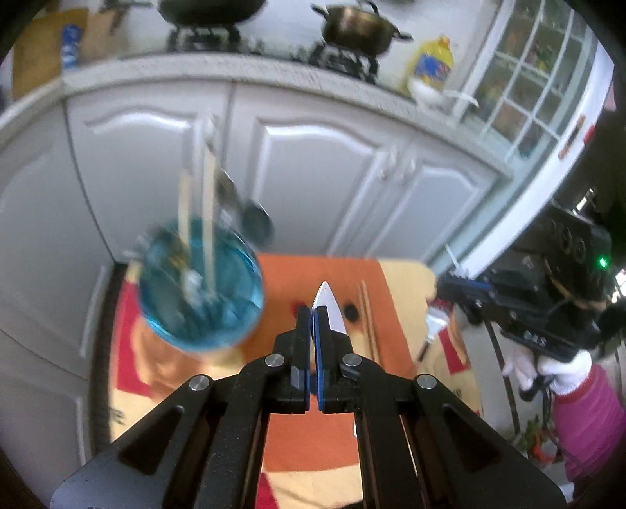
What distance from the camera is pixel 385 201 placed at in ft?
2.300

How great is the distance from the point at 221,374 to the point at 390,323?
274 mm

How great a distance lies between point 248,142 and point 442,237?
83.5 cm

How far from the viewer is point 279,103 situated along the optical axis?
427 millimetres

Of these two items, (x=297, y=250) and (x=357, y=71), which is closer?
(x=357, y=71)

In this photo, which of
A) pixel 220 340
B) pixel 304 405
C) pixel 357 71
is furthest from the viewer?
pixel 357 71

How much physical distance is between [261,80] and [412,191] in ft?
1.746

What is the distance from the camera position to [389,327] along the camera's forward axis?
372 mm

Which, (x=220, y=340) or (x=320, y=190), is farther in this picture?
(x=320, y=190)

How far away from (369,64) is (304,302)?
76.6cm

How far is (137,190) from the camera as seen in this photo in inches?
20.28

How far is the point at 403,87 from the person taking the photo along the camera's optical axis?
2.770 ft

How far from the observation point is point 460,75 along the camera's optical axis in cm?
73.5

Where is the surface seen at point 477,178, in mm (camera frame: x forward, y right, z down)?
(655, 578, -267)

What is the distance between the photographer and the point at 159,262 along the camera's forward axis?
0.660 ft

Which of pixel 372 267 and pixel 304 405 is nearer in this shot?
pixel 304 405

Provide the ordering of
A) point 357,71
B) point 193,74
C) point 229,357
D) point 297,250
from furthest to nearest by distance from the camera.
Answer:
point 297,250 > point 357,71 > point 193,74 > point 229,357

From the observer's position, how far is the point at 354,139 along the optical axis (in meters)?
0.520

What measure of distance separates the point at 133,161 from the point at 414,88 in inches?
33.32

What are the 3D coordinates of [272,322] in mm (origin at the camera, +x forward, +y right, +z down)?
(325, -52, 92)

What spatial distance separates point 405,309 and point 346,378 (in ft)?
1.213

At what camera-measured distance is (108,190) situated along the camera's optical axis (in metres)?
0.481

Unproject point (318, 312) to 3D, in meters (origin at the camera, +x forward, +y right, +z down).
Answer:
(0.117, 0.004, 0.028)
